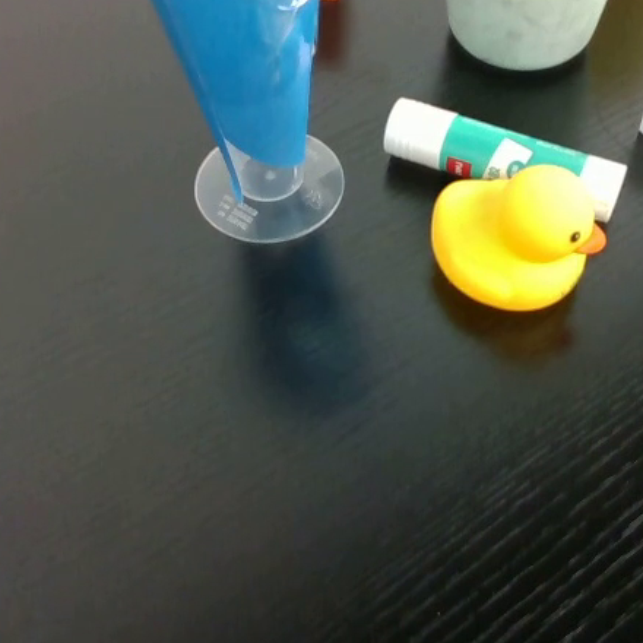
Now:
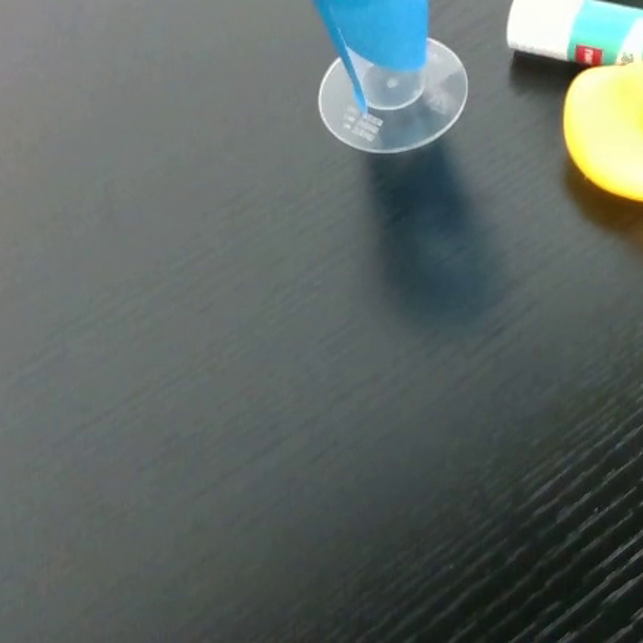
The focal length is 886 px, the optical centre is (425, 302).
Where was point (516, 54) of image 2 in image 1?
[392, 159]
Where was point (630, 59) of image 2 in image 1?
[496, 174]
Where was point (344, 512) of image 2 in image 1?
[183, 610]
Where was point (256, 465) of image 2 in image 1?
[95, 558]
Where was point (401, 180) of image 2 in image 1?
[272, 271]
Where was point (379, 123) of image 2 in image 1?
[254, 213]
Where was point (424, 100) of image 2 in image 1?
[301, 194]
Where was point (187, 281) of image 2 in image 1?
[40, 360]
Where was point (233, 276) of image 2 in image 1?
[89, 358]
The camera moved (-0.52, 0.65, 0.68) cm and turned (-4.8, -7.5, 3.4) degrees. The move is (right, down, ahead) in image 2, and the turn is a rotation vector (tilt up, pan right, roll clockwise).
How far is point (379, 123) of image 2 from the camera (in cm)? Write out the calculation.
In image 1: (254, 213)
Lens distortion: small
Without the rotation = (254, 213) rotated by (4.8, 7.5, -3.4) degrees = (364, 146)
Parallax in y = 146 - 123 = 23 px
Pixels from centre = 146 - 302 = -156 px
Depth = (focal length * move down - pixels from centre * move ahead) / parallax = (886 * 0.65 - (-156) * 0.68) / 23 = (575.9 - (-106.08)) / 23 = 681.98 / 23 = 29.7 cm
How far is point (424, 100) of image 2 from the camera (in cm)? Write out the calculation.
In image 1: (301, 194)
Lens distortion: small
Without the rotation = (301, 194) rotated by (4.8, 7.5, -3.4) degrees = (409, 123)
Parallax in y = 123 - 100 = 23 px
Pixels from centre = 123 - 302 = -179 px
Depth = (focal length * move down - pixels from centre * move ahead) / parallax = (886 * 0.65 - (-179) * 0.68) / 23 = (575.9 - (-121.72)) / 23 = 697.62 / 23 = 30.3 cm
